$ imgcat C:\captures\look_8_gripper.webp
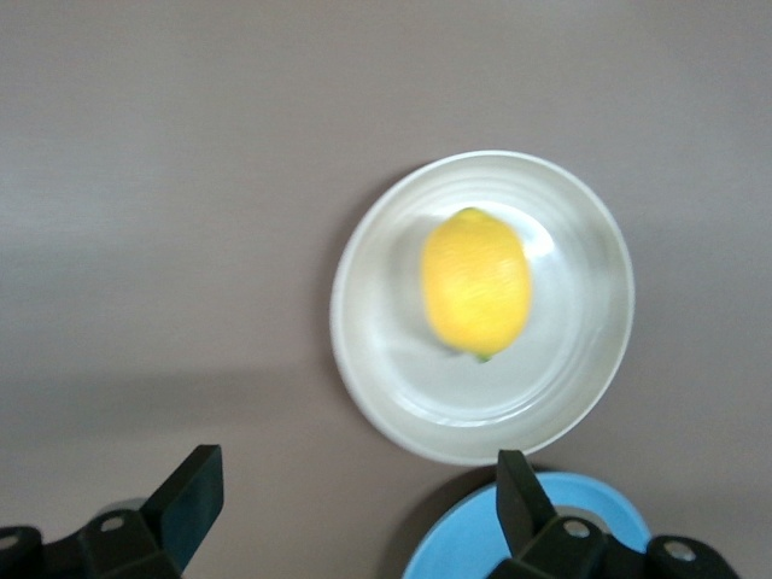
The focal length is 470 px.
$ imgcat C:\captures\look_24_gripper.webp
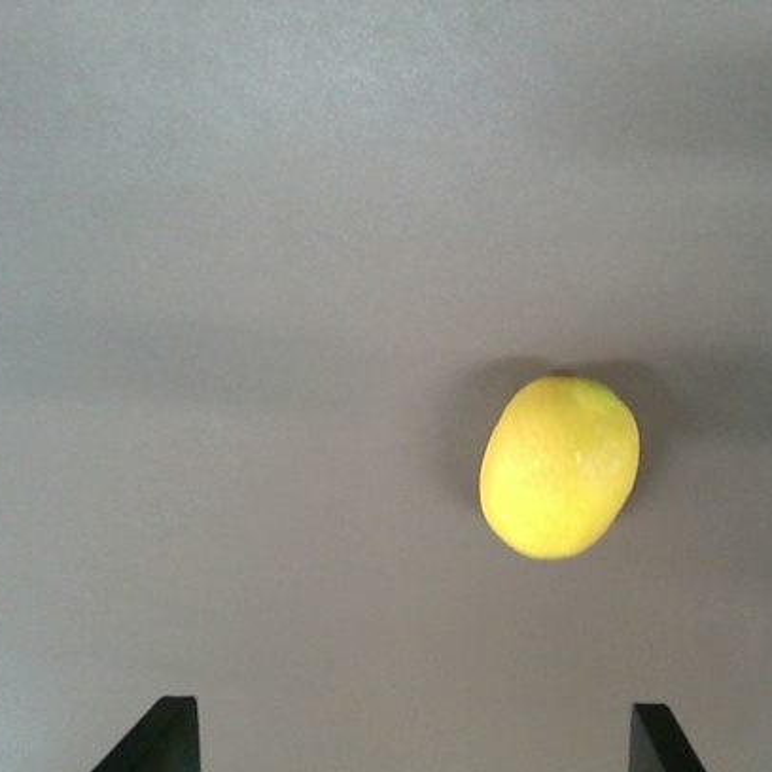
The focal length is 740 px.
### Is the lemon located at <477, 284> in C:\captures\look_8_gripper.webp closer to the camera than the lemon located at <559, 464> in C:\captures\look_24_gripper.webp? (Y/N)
Y

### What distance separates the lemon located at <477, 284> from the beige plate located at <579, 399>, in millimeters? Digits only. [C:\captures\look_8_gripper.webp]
133

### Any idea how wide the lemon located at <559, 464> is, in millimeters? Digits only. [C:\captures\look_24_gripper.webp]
61

